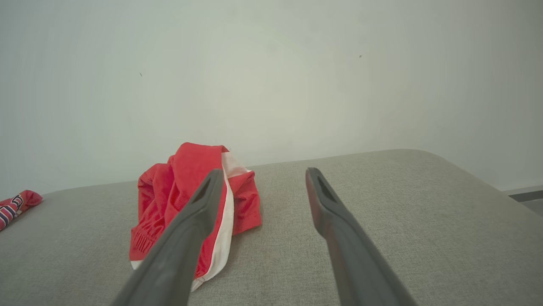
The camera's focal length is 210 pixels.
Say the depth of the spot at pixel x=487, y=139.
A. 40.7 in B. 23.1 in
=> B
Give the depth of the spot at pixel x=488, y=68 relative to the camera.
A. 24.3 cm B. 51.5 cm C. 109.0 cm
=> B
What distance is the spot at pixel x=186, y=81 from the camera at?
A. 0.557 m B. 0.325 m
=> A
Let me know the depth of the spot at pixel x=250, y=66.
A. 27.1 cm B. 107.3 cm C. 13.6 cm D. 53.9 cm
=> D
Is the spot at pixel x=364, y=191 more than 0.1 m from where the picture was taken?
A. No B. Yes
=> B
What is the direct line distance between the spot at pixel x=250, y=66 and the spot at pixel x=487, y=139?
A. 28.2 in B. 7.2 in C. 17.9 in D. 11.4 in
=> A
